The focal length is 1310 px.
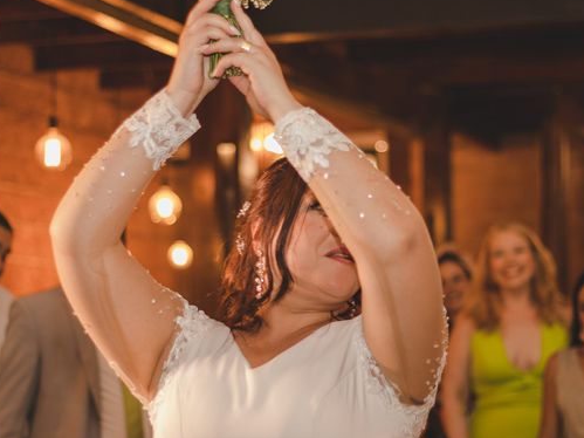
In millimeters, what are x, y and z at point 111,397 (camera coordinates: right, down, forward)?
(-605, 599, 4415)

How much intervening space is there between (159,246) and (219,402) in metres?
7.82

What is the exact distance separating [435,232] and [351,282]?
855cm

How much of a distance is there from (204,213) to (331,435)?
6466mm

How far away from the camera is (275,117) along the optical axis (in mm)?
1847

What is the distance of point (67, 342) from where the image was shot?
4460 millimetres

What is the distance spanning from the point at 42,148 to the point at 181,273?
2.20 metres

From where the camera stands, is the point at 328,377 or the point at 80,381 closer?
the point at 328,377

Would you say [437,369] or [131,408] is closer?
[437,369]

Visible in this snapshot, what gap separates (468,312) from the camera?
5587 millimetres

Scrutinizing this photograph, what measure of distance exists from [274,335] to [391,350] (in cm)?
25

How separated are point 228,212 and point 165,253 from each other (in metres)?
1.87

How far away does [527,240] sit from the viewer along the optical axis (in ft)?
18.5

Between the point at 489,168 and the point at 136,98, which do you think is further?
the point at 489,168

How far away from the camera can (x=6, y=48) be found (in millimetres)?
7387

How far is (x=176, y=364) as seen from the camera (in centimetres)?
202

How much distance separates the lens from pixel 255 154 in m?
8.07

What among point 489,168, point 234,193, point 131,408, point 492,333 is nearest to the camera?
point 131,408

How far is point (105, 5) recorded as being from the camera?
5.65m

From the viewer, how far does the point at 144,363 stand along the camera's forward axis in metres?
2.01

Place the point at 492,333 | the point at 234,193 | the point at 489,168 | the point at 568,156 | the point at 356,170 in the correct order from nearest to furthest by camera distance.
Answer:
the point at 356,170 < the point at 492,333 < the point at 234,193 < the point at 568,156 < the point at 489,168

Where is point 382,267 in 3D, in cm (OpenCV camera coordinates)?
(12, 7, 178)

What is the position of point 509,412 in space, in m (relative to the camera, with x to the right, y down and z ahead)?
(0.87, 0.78, 5.27)
